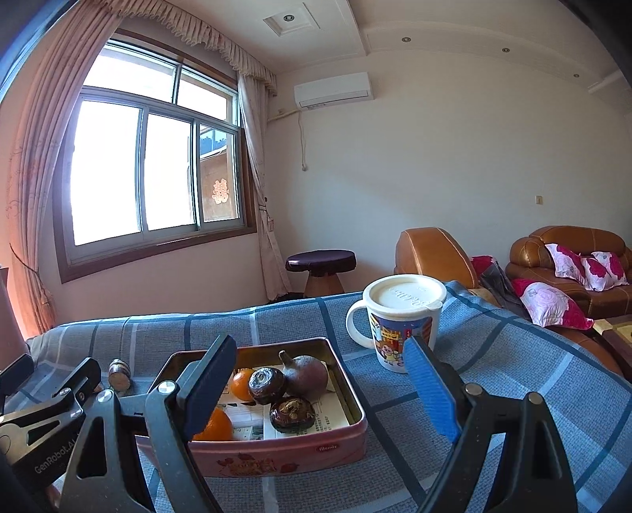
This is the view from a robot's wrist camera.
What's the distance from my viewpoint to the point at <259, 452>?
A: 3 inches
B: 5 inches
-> B
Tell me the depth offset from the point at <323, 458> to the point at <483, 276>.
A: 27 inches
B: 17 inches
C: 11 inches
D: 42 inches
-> D
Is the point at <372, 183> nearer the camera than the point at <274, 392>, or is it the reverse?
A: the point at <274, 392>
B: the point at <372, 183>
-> A
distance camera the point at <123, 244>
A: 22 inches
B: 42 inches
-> B
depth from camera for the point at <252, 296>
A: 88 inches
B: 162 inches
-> A
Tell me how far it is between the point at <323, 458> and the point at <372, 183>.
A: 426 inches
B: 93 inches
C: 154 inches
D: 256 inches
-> B
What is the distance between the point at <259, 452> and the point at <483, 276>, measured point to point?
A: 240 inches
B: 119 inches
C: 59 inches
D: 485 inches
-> C
